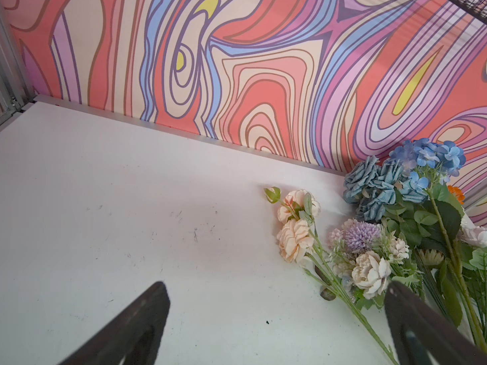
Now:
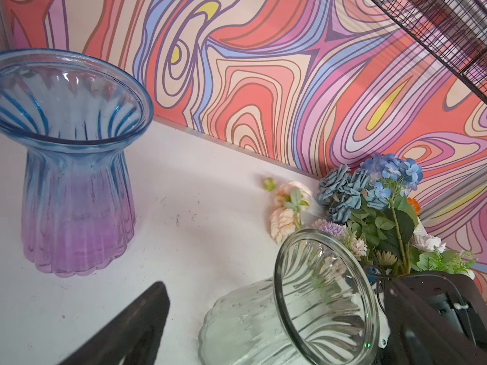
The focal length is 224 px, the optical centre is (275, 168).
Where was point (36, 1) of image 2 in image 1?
[40, 26]
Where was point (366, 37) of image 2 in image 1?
[384, 9]
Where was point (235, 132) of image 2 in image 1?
[249, 135]
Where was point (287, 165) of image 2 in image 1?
[307, 163]
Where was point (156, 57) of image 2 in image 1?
[161, 66]
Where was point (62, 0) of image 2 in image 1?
[64, 22]
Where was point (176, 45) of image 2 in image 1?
[179, 51]
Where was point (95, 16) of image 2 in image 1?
[97, 32]
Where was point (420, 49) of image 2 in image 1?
[451, 13]
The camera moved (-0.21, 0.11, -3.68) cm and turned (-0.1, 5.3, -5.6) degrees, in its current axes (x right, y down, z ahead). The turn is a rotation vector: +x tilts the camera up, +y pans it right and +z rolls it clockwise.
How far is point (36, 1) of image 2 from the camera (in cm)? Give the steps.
In image 1: (40, 26)
Lens distortion: small, but non-square pixels can throw off triangulation
Estimated depth ≈ 36.3 cm
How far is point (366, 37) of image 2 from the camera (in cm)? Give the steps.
In image 1: (384, 9)
Lens distortion: small, but non-square pixels can throw off triangulation
Estimated depth ≈ 45.1 cm
